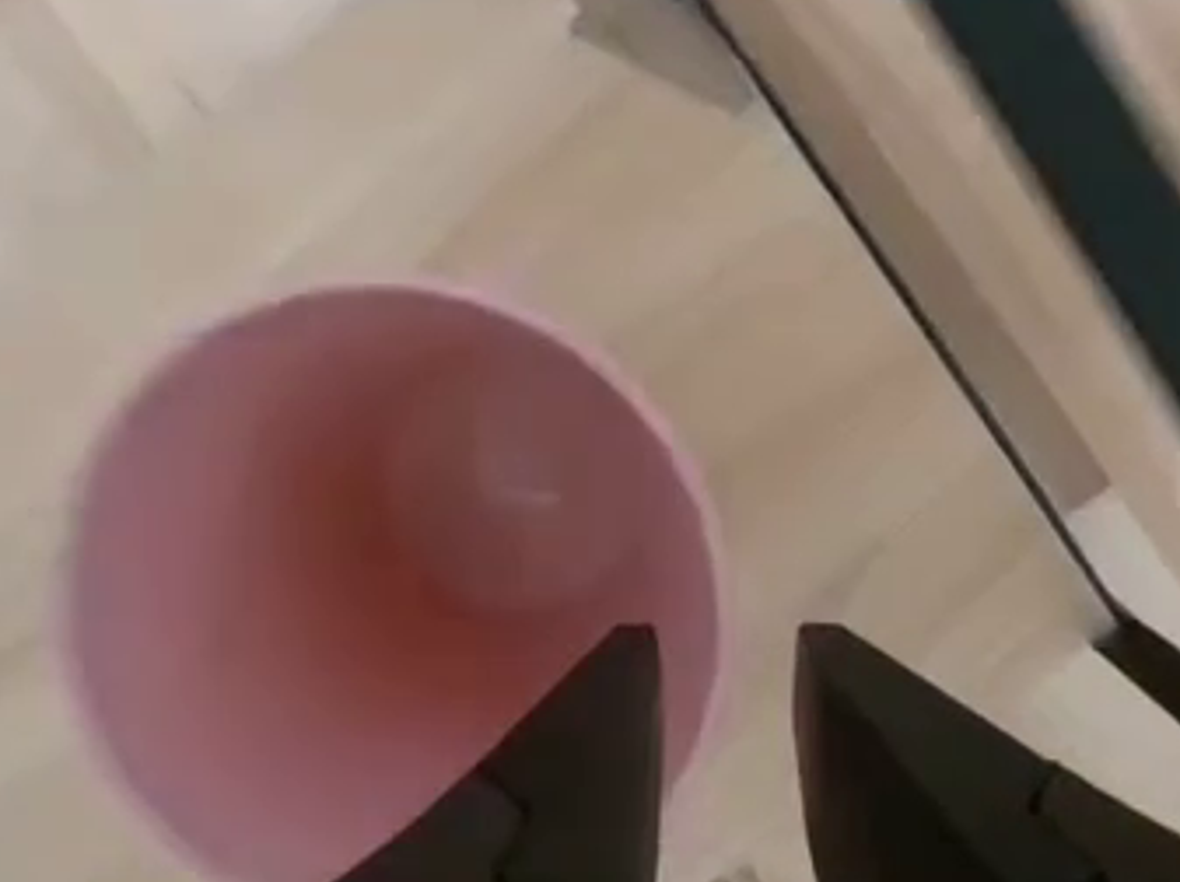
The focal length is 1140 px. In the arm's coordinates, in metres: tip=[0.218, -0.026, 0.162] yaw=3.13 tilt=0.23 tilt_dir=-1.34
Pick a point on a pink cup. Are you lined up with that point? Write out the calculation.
Pink cup: pixel (390, 505)
Where the gripper would land: (726, 480)
Gap right in the picture ≈ -0.070 m
Gap up in the picture ≈ -0.006 m
Picture right, in the arm's axes = (cos(yaw), sin(yaw)) = (cos(3.13), sin(3.13)) = (-1.000, 0.012)
Picture up, in the arm's axes = (-sin(yaw), cos(yaw)) = (-0.012, -1.000)
Move = gap right × picture right + gap up × picture up = -0.070 × (-1.000, 0.012) + (-0.006) × (-0.012, -1.000) = (0.070, 0.005) m
Goal = tip + move = (0.218, -0.026) + (0.070, 0.005) = (0.288, -0.021) m
Length of the move = √(0.070² + 0.005²) = 0.070 m
Lined up (within 0.02 m)? 0.070 ≥ 0.02, so no
